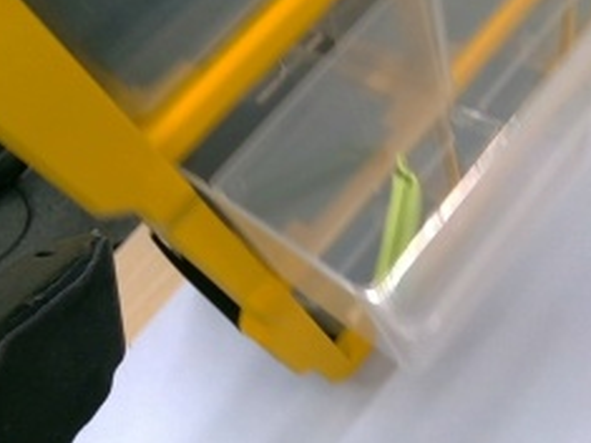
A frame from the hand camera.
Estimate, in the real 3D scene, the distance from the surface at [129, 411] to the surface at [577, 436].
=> approx. 10.8 inches
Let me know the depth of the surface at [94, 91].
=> approx. 5.4 inches
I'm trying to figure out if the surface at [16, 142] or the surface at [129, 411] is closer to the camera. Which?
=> the surface at [16, 142]
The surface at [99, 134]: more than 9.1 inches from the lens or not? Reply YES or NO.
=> NO
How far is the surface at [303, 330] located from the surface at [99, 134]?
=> approx. 5.7 inches
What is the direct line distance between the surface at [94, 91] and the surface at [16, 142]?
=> approx. 0.8 inches
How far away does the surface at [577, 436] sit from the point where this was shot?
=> approx. 10.3 inches
